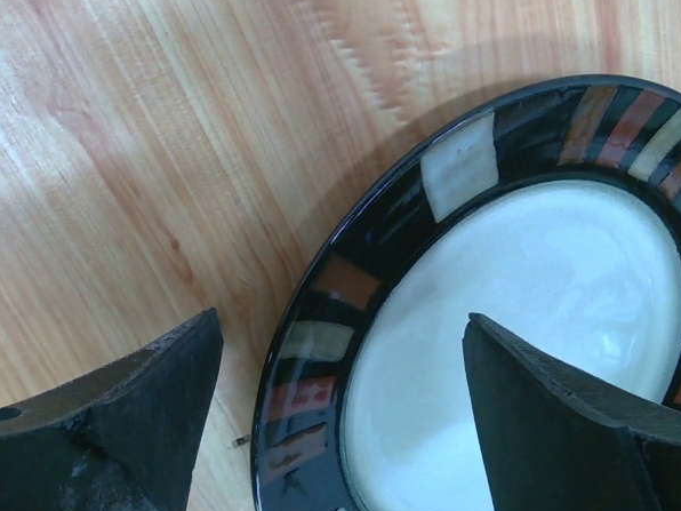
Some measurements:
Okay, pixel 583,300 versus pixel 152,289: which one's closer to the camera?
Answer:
pixel 152,289
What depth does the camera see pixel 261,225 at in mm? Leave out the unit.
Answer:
149
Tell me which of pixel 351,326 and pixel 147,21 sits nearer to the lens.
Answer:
pixel 147,21
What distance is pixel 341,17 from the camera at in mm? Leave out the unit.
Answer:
140
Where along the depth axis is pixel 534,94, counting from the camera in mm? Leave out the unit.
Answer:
139
